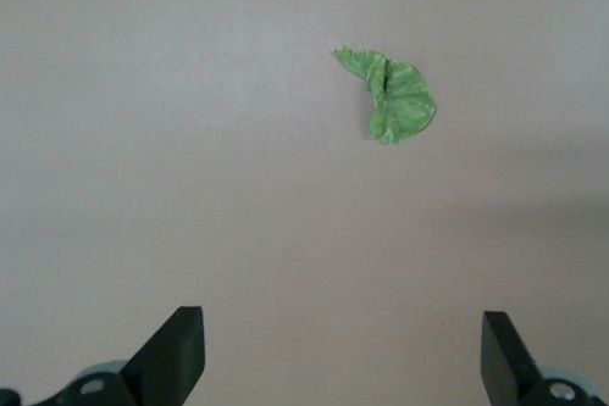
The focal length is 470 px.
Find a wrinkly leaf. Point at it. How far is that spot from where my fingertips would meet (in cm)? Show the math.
Where the fingertips would meet: at (343, 333), depth ≈ 16.4 cm
Wrinkly leaf: at (403, 112), depth ≈ 61.0 cm
Forward = object depth - fingertip depth = 61.0 - 16.4 = 44.6 cm
Right of the fingertips ≈ 4.9 cm
Down from the fingertips ≈ -11.7 cm
Straight-line distance = sqrt(forward^2 + right^2 + down^2) = sqrt(44.6^2 + 4.9^2 + (-11.7)^2) = 46.4 cm
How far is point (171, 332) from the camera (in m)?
0.131
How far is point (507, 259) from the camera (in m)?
0.636
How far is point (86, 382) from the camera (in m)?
0.104
